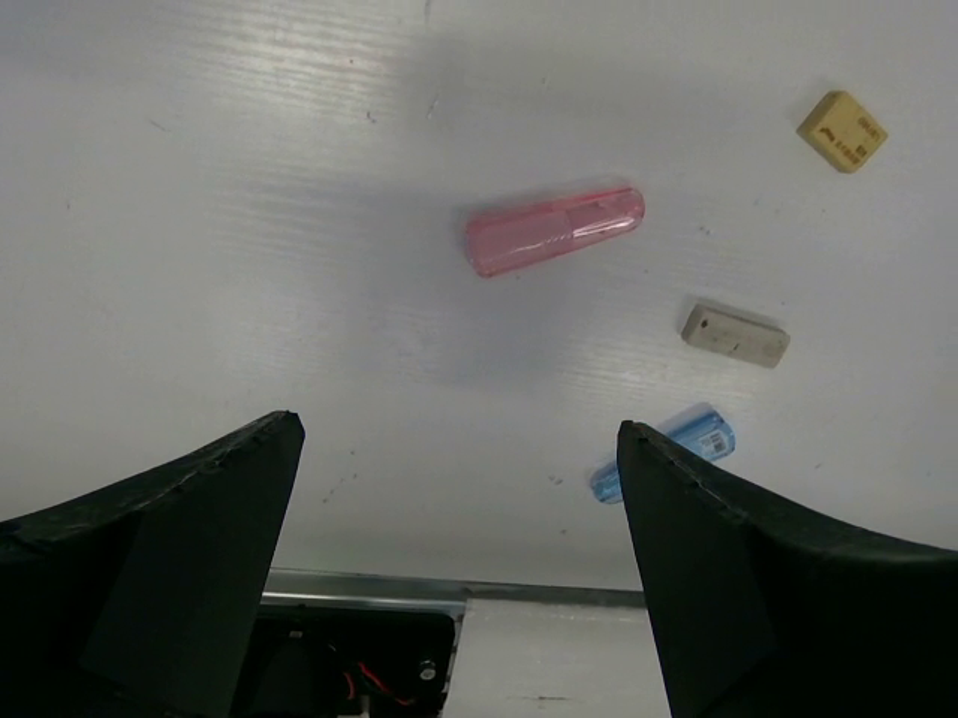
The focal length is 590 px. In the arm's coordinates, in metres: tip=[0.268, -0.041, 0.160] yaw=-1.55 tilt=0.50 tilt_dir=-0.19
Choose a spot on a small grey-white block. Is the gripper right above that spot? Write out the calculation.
Small grey-white block: pixel (713, 329)
Spot straight below the gripper: (434, 280)
Error right in the image ≈ 0.141 m
Error up in the image ≈ -0.027 m
Image right, in the arm's axes = (cos(yaw), sin(yaw)) = (cos(-1.55), sin(-1.55)) = (0.021, -1.000)
Image up, in the arm's axes = (-sin(yaw), cos(yaw)) = (1.000, 0.021)
Move = error right × image right + error up × image up = 0.141 × (0.021, -1.000) + (-0.027) × (1.000, 0.021) = (-0.024, -0.142) m
New position = tip + move = (0.268, -0.041) + (-0.024, -0.142) = (0.244, -0.183) m
Distance to move = √((-0.024)² + (-0.142)²) = 0.144 m
Lined up (within 0.02 m)? 0.144 ≥ 0.02, so no
